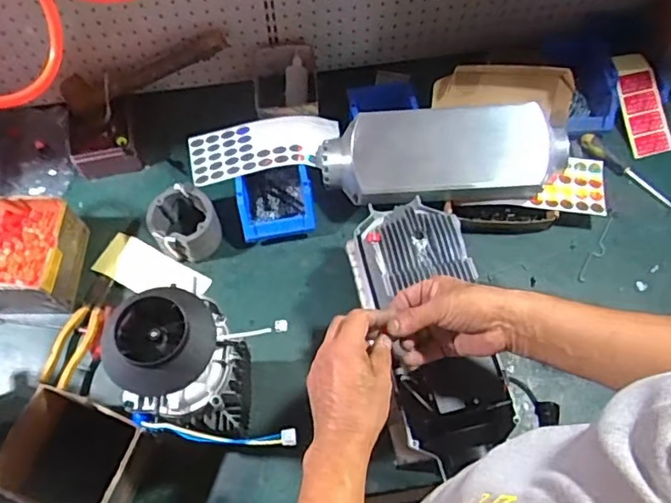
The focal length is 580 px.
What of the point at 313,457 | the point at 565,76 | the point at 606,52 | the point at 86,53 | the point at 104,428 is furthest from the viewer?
the point at 606,52

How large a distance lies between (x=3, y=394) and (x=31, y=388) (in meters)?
0.044

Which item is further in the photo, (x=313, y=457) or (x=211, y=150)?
(x=211, y=150)

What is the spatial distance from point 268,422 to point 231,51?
0.636 meters

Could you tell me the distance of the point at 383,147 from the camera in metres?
0.877

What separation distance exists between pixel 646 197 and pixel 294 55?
663mm

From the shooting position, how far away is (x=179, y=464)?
766mm

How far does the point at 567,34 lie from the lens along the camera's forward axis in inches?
43.36

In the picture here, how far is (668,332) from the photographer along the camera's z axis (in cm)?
51.4

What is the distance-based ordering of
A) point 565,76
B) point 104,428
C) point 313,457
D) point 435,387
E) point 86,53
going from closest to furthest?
point 313,457
point 435,387
point 104,428
point 565,76
point 86,53

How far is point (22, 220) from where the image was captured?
0.886 m

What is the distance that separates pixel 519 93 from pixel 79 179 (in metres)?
0.760

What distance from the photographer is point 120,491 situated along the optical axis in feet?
2.331

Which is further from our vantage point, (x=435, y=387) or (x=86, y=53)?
(x=86, y=53)

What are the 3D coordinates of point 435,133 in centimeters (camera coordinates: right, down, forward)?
(15.1, -17.8, 87.0)

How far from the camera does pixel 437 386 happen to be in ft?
2.239

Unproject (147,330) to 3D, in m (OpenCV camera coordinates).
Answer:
(-0.181, 0.076, 0.554)

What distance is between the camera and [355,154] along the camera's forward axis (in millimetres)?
874

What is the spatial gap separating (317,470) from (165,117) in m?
0.819

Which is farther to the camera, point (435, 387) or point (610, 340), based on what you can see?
point (435, 387)

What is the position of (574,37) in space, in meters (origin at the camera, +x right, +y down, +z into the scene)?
(0.461, -0.413, 1.108)

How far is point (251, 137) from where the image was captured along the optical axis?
944 mm

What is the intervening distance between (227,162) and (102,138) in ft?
0.902
